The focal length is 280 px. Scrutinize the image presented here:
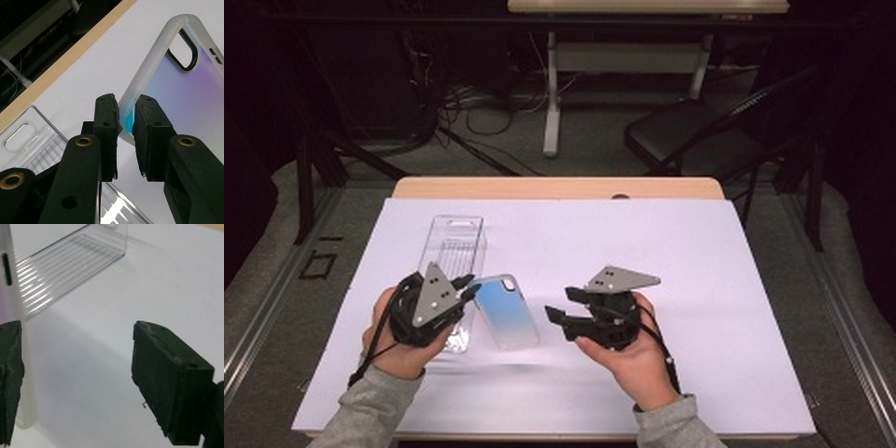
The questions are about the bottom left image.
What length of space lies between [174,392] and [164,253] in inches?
13.24

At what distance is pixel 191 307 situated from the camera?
31.9 cm

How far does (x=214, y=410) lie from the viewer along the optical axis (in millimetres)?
74

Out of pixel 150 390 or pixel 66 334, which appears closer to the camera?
pixel 150 390

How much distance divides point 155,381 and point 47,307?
25.1cm

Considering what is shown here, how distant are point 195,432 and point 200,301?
0.263 m

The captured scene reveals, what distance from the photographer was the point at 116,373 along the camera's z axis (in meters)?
0.261

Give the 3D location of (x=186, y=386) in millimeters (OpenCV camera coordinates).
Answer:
(18, 13, 76)

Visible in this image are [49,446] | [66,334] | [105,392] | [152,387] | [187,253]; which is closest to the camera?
[152,387]

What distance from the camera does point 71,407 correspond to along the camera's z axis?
23.6cm

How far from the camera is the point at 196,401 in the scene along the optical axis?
0.078 meters

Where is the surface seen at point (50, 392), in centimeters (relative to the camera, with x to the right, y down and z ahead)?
(-5.6, 5.1, 24.5)

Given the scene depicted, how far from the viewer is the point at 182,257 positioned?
14.92 inches

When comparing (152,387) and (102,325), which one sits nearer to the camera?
(152,387)

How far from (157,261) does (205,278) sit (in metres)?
0.062

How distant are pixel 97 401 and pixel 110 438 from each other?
0.108ft

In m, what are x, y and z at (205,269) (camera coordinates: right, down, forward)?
(0.111, -0.082, 0.363)

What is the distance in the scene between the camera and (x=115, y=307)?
12.54 inches

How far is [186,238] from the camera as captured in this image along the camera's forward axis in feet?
1.344

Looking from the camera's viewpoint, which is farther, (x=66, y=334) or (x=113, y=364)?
(x=66, y=334)

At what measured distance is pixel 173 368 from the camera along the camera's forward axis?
77mm

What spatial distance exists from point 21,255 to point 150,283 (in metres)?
0.193

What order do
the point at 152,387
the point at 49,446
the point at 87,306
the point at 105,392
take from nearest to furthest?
1. the point at 152,387
2. the point at 49,446
3. the point at 105,392
4. the point at 87,306
